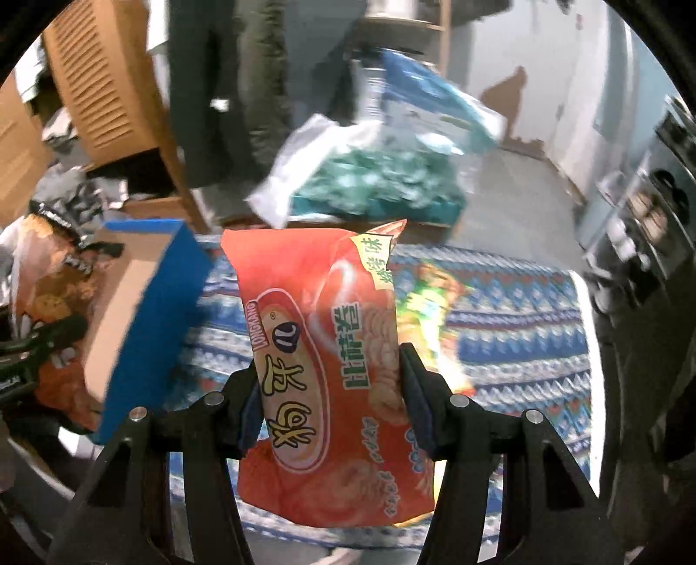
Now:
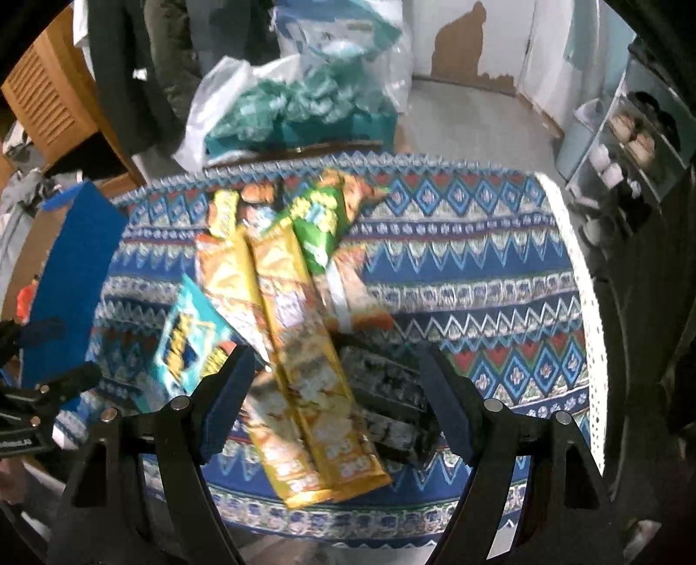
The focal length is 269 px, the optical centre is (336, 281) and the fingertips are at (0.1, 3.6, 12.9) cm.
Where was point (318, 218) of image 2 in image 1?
[430, 312]
